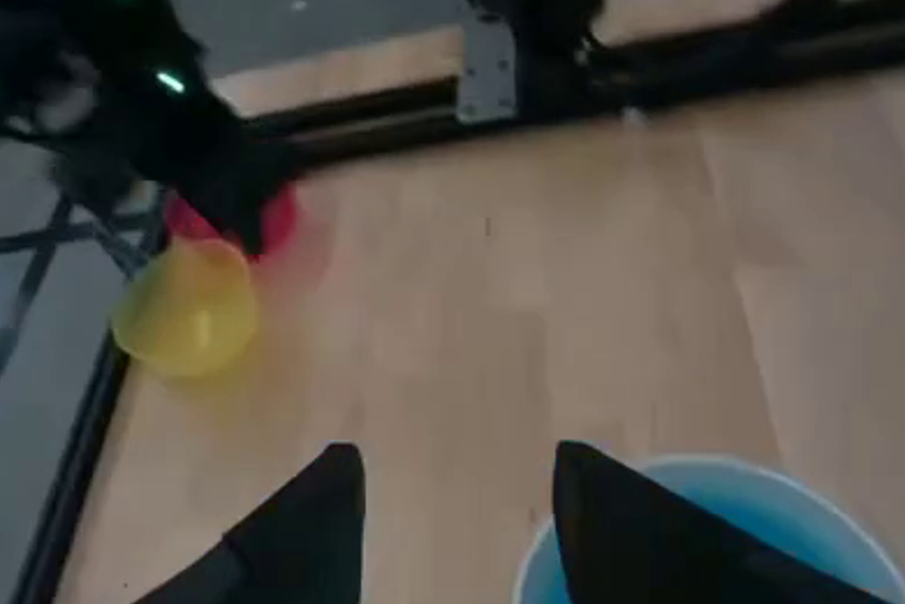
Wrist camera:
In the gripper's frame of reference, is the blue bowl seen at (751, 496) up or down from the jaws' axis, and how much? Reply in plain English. In the gripper frame, the vertical correction needed to align with the blue bowl seen at (751, 496) is 4.6 in down.
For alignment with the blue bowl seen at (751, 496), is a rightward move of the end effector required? yes
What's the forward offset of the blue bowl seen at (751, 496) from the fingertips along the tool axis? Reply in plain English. The forward distance from the fingertips along the approach axis to the blue bowl seen at (751, 496) is 7.4 in.
